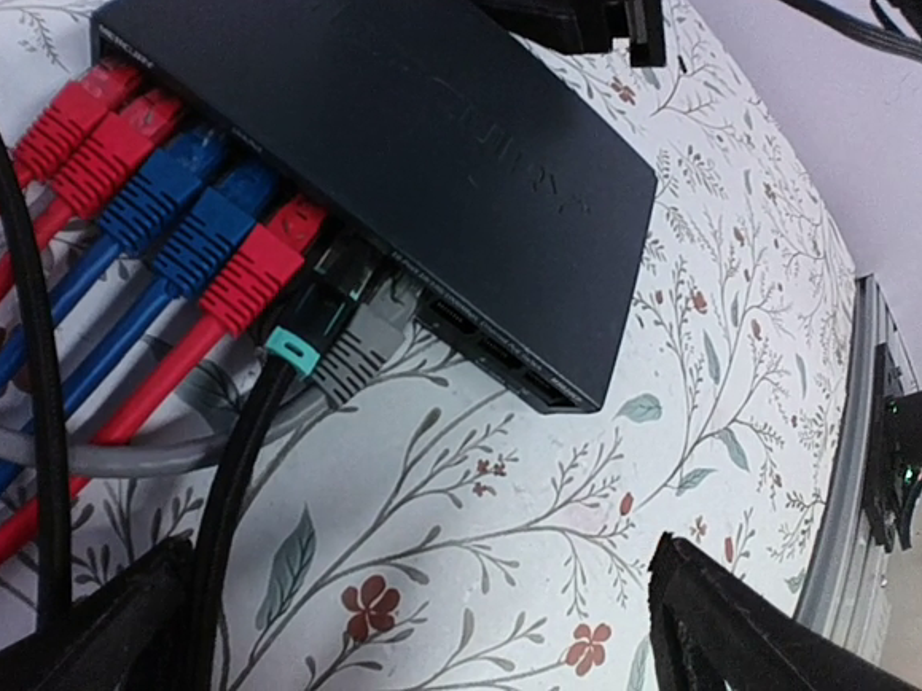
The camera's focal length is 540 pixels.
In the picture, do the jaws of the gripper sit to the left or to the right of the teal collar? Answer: Right
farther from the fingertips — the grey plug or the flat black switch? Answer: The flat black switch
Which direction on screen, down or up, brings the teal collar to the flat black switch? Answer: Up
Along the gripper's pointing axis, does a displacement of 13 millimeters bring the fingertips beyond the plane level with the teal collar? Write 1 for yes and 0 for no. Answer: 0
